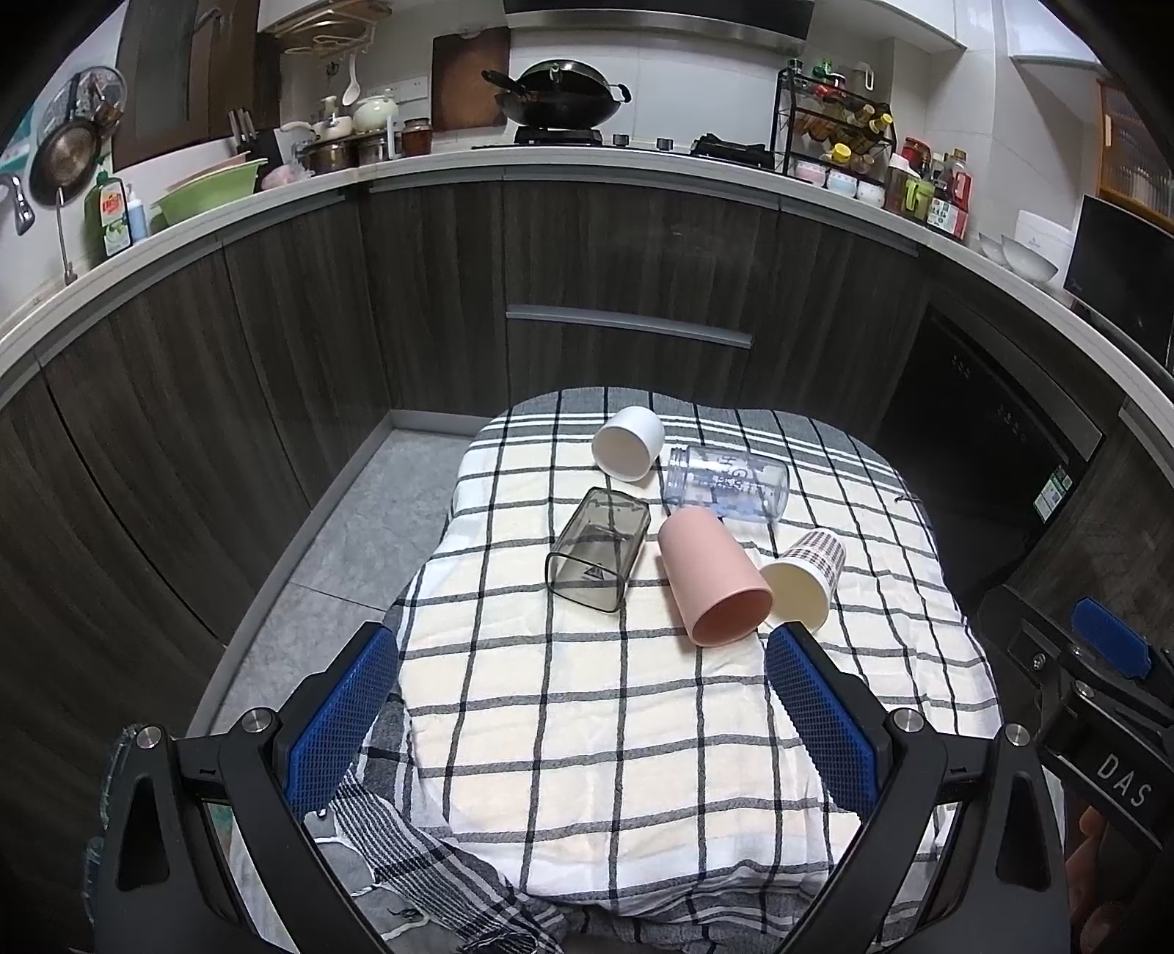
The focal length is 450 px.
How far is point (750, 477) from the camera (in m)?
0.419
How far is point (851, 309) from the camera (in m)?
0.860
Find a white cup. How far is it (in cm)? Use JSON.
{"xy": [625, 448], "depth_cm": 47.5}
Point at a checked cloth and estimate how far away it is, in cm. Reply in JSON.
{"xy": [613, 773], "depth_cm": 27.6}
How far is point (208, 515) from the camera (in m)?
0.627
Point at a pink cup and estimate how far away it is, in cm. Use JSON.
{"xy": [719, 581], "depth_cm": 32.4}
